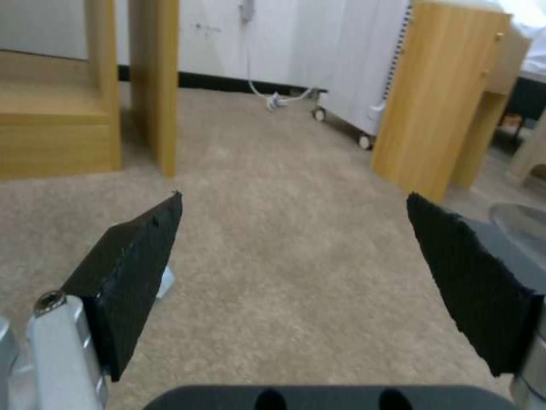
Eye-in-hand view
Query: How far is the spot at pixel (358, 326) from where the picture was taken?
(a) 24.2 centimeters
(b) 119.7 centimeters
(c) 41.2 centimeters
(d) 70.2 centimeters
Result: (c) 41.2 centimeters
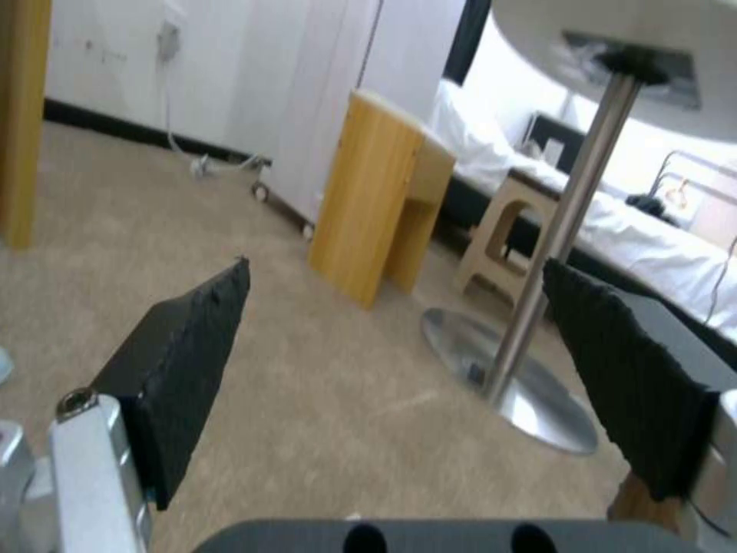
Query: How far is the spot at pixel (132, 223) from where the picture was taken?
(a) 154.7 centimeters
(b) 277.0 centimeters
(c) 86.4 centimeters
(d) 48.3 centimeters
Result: (c) 86.4 centimeters
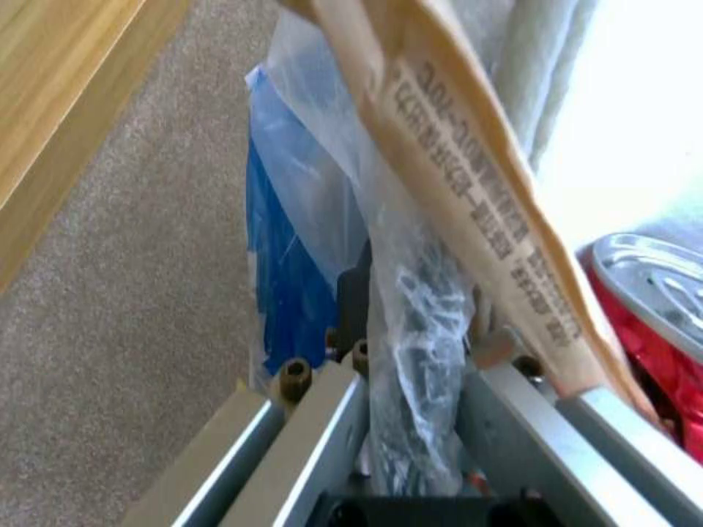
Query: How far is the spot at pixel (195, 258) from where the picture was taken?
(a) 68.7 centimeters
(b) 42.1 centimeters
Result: (b) 42.1 centimeters
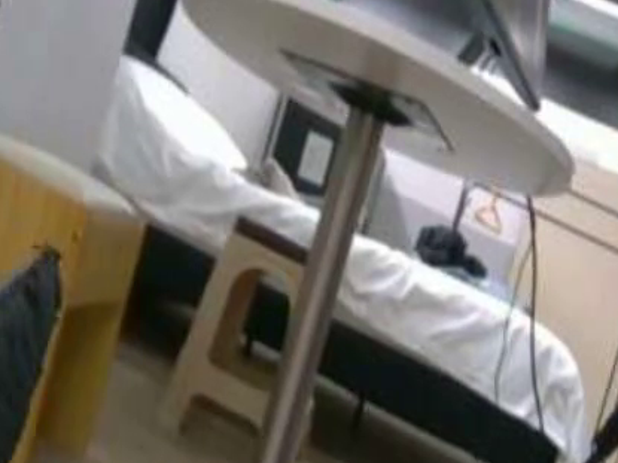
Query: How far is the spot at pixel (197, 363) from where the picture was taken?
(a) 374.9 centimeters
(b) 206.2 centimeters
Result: (b) 206.2 centimeters
